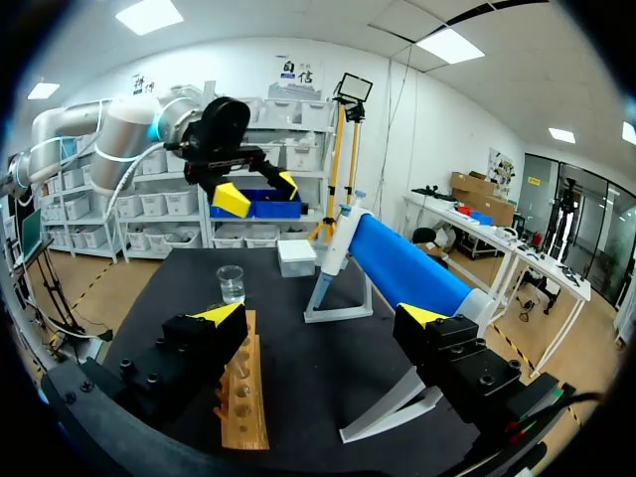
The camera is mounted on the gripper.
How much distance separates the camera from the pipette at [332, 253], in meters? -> Somewhere near 0.339 meters.
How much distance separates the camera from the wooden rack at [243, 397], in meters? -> Somewhere near 0.186 meters.
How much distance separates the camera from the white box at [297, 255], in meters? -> Somewhere near 0.614 meters.
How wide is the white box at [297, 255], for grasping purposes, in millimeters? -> Close to 110 millimeters.
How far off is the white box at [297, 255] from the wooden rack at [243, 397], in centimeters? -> Around 45.0 centimeters.
